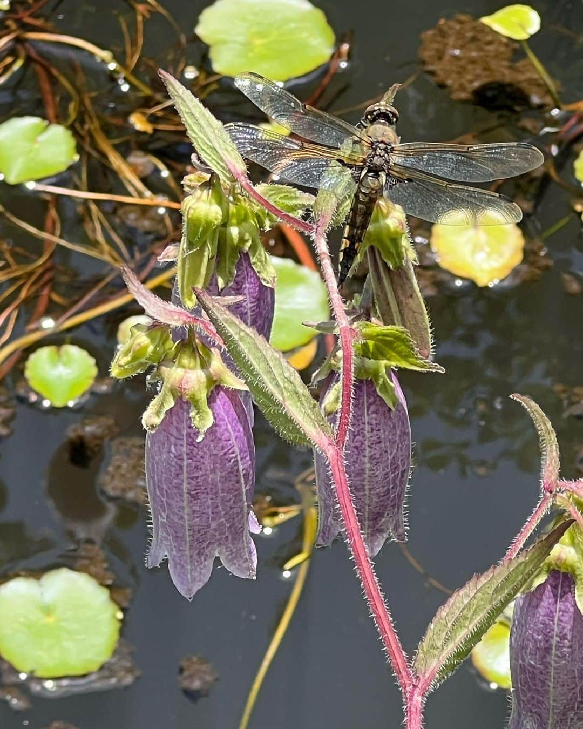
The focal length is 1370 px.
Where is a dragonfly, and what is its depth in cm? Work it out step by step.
Location: (377, 162)
Edges: (226, 125), (517, 206)
Size in pixels = √((517 − 226)² + (206 − 125)²) = 302 px
True size ≈ 7.7 cm
Distance = focal length × true size / size in pixels = 1370 × 7.7 / 302 = 34.9 cm
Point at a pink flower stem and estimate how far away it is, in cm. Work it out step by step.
Location: (367, 570)
Edges: (328, 443), (418, 725)
Size in pixels = √((418 − 328)² + (725 − 443)²) = 296 px
True size ≈ 6.3 cm
Distance = focal length × true size / size in pixels = 1370 × 6.3 / 296 = 29.2 cm
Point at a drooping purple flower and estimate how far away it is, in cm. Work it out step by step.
Location: (202, 492)
Edges: (191, 599), (217, 385)
Size in pixels = √((217 − 191)² + (599 − 385)²) = 216 px
True size ≈ 5.0 cm
Distance = focal length × true size / size in pixels = 1370 × 5.0 / 216 = 31.7 cm
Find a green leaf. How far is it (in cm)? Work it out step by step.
Location: (476, 610)
Edges: (418, 674), (568, 521)
Size in pixels = √((568 − 418)² + (674 − 521)²) = 214 px
True size ≈ 4.6 cm
Distance = focal length × true size / size in pixels = 1370 × 4.6 / 214 = 29.4 cm
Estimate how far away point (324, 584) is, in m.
0.491
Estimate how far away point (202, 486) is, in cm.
31.4
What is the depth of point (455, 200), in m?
0.348
